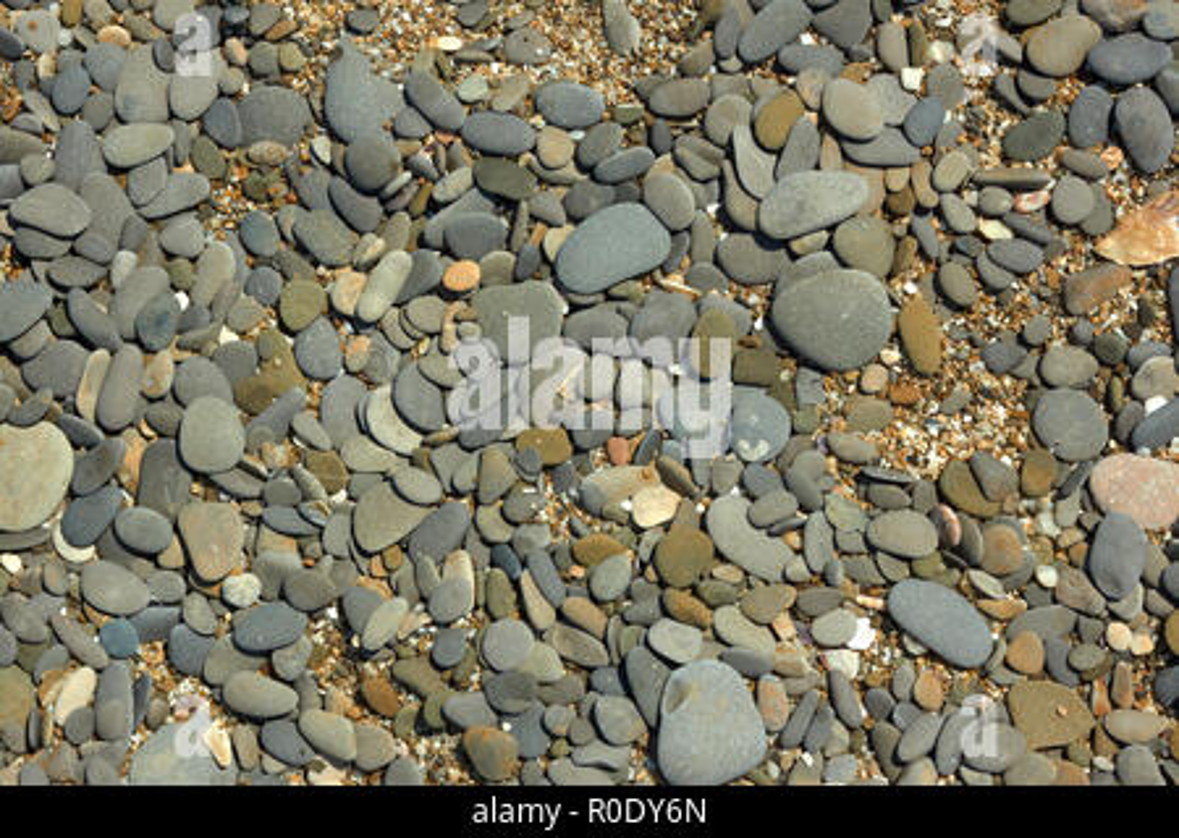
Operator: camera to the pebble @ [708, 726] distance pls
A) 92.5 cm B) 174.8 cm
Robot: A) 92.5 cm
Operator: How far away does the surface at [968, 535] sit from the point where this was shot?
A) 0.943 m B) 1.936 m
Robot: A) 0.943 m
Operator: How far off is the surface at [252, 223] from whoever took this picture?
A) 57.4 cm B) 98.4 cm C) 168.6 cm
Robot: B) 98.4 cm
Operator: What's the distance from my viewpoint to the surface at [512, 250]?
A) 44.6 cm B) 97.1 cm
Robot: B) 97.1 cm
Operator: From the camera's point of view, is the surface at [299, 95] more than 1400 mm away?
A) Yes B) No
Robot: B) No
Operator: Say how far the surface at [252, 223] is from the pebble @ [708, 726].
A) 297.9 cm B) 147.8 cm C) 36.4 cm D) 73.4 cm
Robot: C) 36.4 cm
